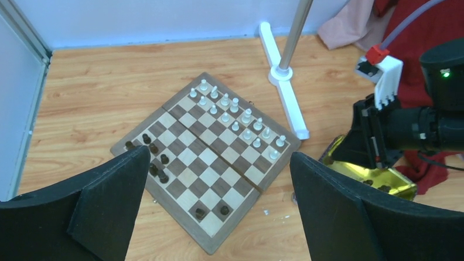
The board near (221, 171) is located 36.2 centimeters from the end effector's fingertips.
The dark pawn near (147, 138) is located 39.3 centimeters from the end effector's fingertips.
